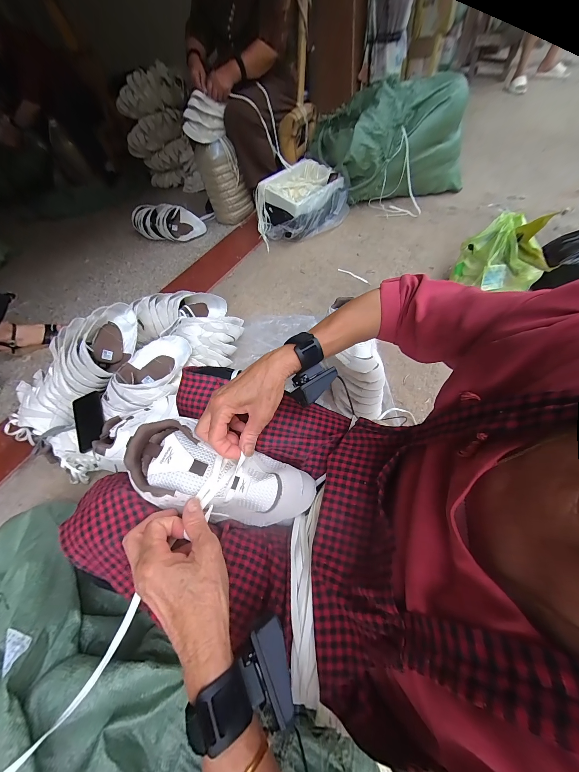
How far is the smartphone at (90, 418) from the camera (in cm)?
72.9
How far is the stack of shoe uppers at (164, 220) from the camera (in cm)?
139.8
